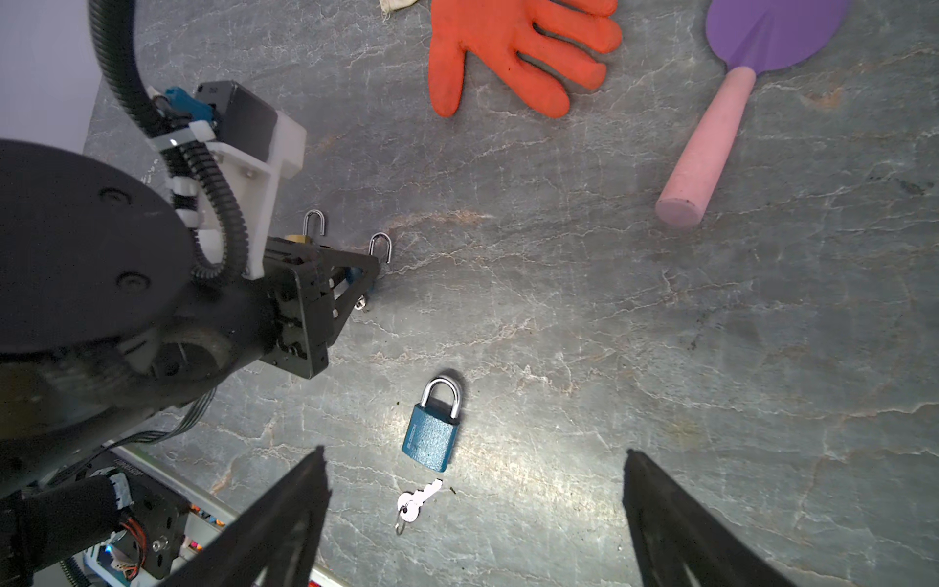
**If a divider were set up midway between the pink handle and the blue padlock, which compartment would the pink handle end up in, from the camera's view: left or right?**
Right

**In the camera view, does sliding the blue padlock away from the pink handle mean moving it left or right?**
Left

